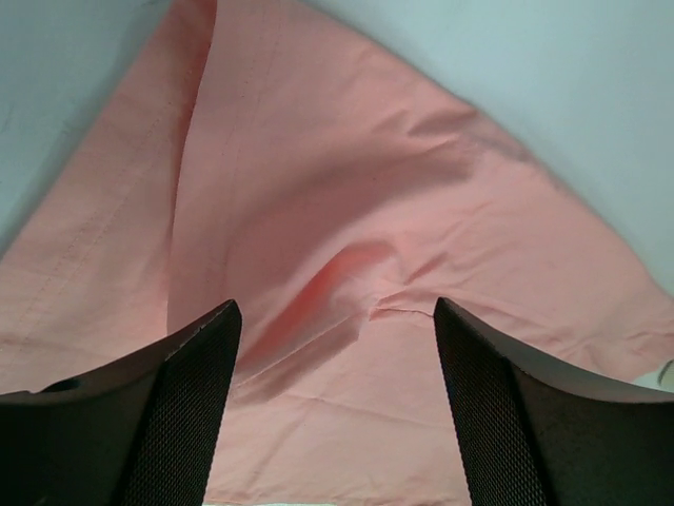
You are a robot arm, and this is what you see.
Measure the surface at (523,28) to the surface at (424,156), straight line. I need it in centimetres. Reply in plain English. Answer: Estimated: 8.5 centimetres.
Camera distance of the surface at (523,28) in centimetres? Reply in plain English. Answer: Somewhere near 21.8 centimetres.
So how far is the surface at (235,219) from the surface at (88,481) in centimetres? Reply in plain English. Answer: About 14.1 centimetres apart.
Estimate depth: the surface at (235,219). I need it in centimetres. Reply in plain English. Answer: Its depth is about 19.4 centimetres.
